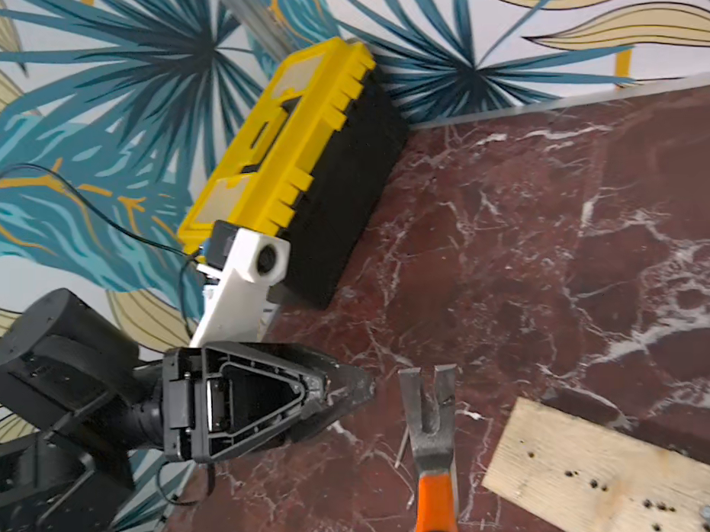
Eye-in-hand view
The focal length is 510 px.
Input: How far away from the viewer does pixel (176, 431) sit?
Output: approximately 32.2cm
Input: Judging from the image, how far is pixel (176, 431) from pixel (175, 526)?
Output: approximately 49.2cm
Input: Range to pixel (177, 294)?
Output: approximately 83.5cm
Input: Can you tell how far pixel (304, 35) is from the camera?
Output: approximately 87.7cm
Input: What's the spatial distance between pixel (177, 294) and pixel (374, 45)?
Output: approximately 46.3cm
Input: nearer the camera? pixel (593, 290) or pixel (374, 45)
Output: pixel (593, 290)
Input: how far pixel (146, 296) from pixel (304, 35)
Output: approximately 45.3cm
